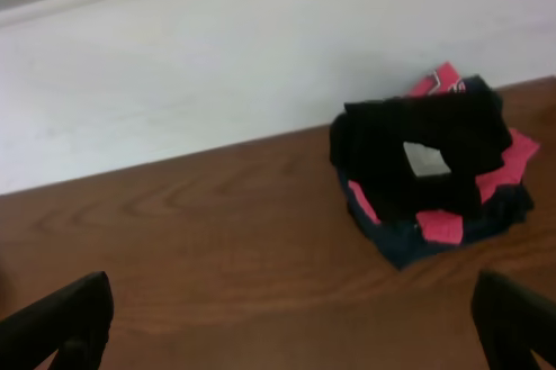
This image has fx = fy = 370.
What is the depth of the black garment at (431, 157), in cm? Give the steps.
True size ≈ 22.2 cm
Edge pixels: (340, 168), (503, 149)
Apparent size = √((503 - 340)² + (168 - 149)²) = 164 px
Depth = focal length × true size / apparent size = 370 × 22.2 / 164 = 50.1 cm
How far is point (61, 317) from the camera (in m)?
0.074
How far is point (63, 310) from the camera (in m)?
0.074
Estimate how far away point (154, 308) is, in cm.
61.0
